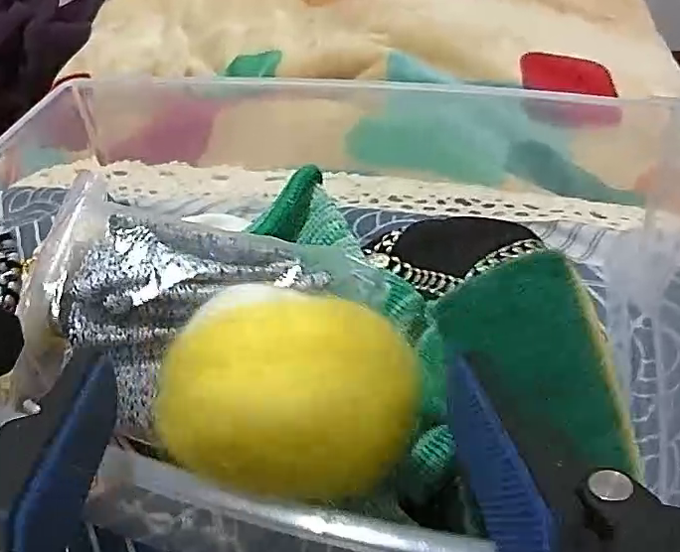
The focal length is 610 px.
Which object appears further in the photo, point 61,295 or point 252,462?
point 61,295

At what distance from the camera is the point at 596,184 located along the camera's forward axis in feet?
0.70

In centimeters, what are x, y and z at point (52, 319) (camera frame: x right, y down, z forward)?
(-7.2, 1.2, 14.4)

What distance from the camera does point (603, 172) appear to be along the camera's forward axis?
208mm

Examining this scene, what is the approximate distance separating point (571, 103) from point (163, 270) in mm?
142

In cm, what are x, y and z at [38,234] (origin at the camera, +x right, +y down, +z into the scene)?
(-12.5, -1.5, 23.3)

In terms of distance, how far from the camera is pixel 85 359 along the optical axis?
4.07 inches

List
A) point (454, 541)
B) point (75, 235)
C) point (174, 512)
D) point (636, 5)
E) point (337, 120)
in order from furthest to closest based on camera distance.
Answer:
point (636, 5), point (337, 120), point (75, 235), point (174, 512), point (454, 541)

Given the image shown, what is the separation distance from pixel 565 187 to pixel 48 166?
208 millimetres

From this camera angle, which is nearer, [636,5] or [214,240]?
[214,240]

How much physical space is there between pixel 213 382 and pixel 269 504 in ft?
0.08

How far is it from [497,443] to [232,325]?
51 mm

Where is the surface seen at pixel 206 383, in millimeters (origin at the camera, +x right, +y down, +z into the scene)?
(-23, 19, 105)

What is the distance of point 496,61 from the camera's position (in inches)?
19.61

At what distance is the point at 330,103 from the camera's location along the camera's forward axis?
0.743 ft

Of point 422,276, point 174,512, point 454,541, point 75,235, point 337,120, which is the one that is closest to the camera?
point 454,541

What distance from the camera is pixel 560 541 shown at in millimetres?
72

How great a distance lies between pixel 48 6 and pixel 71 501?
76.6 cm

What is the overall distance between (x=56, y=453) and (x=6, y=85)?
68.3 cm

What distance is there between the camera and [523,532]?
0.260 ft

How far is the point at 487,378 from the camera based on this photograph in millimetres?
104

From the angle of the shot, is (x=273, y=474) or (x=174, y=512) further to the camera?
(x=174, y=512)

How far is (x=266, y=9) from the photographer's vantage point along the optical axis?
60.9 cm
